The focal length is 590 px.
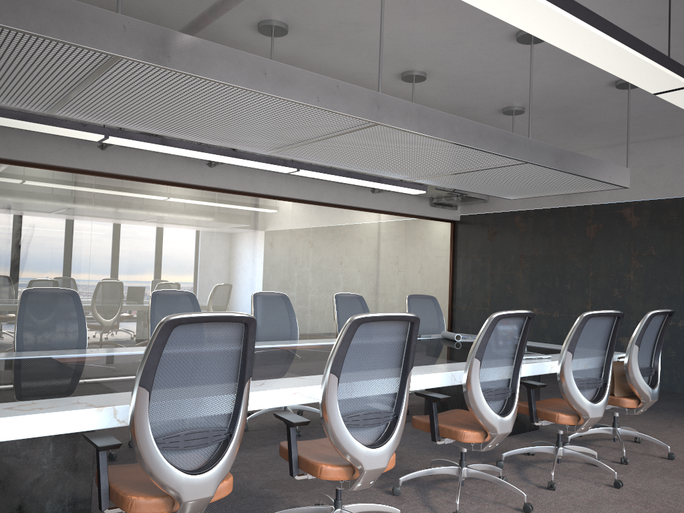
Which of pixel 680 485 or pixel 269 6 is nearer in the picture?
pixel 680 485

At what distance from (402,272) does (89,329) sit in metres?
5.04

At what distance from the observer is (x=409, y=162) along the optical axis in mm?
5026

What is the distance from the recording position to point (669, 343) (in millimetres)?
7764

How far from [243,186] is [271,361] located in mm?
4438

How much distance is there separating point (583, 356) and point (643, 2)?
8.35 ft

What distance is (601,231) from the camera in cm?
857

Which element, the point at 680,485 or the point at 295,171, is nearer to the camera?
the point at 680,485

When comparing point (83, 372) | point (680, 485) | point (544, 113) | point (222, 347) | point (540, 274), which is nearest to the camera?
point (222, 347)

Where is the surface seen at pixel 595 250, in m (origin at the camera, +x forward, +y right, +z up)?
(8.63, 3.69, 0.09)

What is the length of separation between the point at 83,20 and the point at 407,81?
3815mm

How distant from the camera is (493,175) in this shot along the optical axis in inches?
215

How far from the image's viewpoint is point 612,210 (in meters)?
8.46

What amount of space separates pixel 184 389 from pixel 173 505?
440 millimetres

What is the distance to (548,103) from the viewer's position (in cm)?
660

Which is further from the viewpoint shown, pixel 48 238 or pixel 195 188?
pixel 195 188

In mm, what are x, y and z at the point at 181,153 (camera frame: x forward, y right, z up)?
(5682, -1541, 984)

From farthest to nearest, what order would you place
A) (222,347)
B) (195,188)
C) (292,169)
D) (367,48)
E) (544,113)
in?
(195,188)
(544,113)
(292,169)
(367,48)
(222,347)

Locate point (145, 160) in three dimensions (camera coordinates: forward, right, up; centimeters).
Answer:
(709, -236, 115)

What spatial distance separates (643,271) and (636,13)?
461cm

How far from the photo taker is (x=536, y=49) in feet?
16.8

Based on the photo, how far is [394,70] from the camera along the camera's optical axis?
5756mm

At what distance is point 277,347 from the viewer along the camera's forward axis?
4676 millimetres
